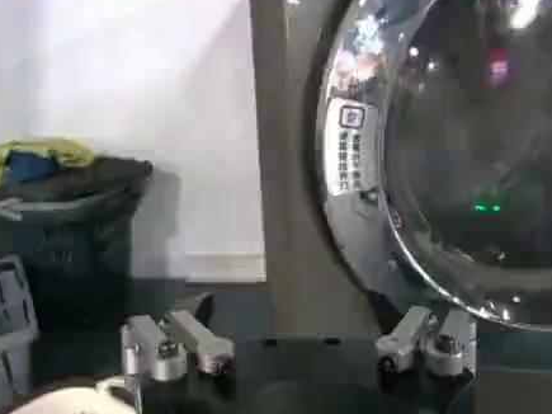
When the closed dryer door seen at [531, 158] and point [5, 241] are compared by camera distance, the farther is point [5, 241].
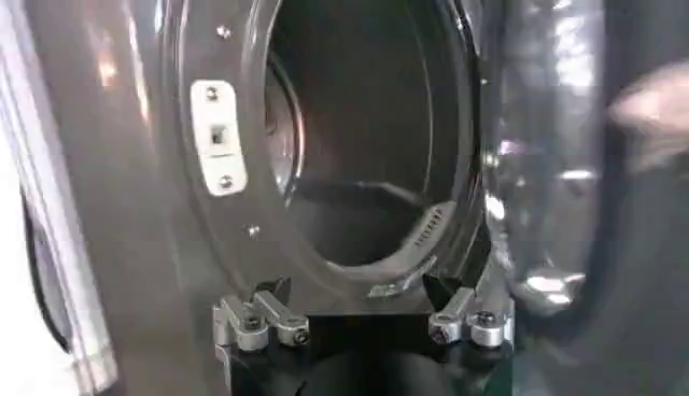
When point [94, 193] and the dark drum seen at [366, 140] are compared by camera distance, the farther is the dark drum seen at [366, 140].
